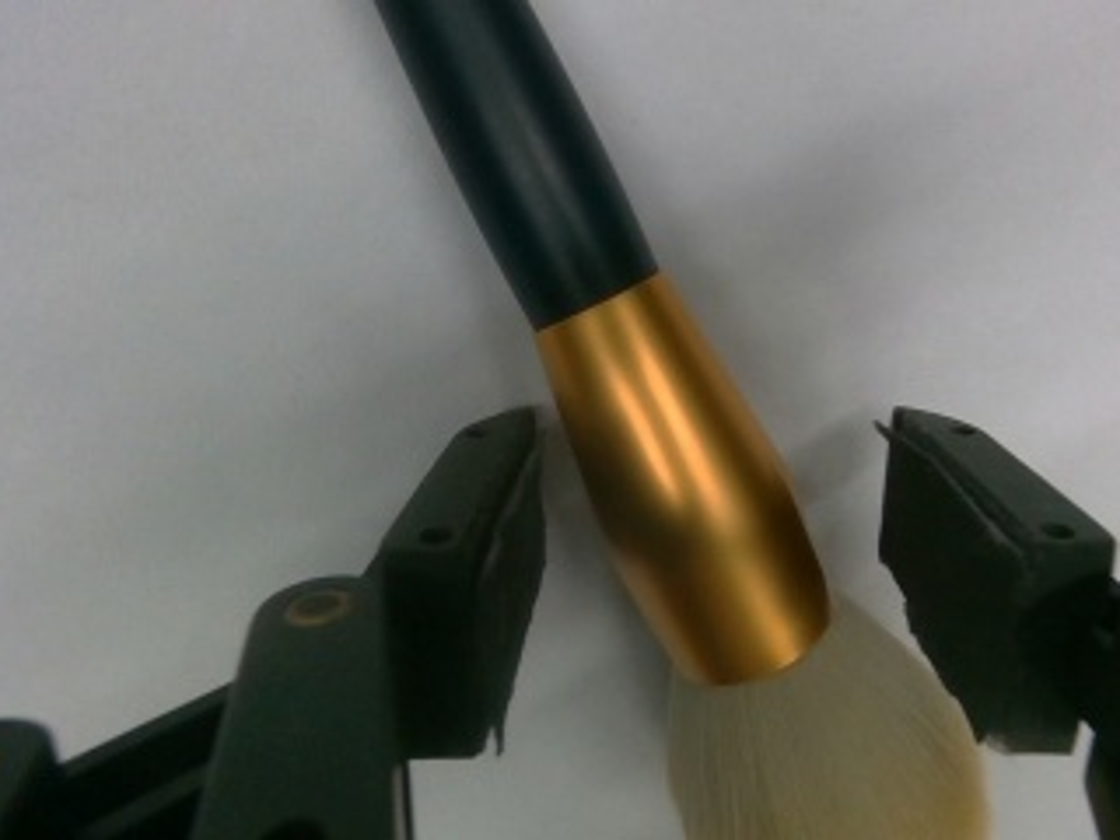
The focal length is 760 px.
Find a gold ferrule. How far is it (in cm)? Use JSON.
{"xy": [680, 463], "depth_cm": 7.7}
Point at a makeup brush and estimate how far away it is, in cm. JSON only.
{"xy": [824, 747], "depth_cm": 8.2}
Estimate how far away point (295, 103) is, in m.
0.091
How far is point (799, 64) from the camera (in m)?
0.103
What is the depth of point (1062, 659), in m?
0.068
